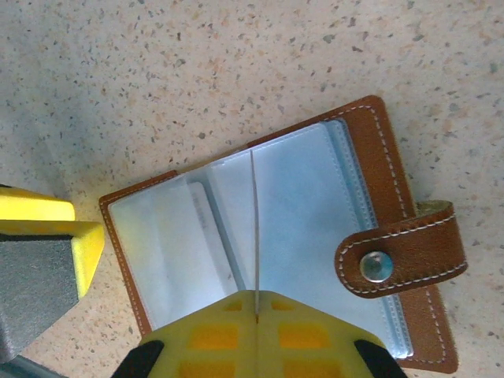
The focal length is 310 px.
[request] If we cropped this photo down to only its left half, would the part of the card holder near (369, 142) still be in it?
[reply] no
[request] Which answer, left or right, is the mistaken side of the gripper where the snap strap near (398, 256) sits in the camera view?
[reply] left
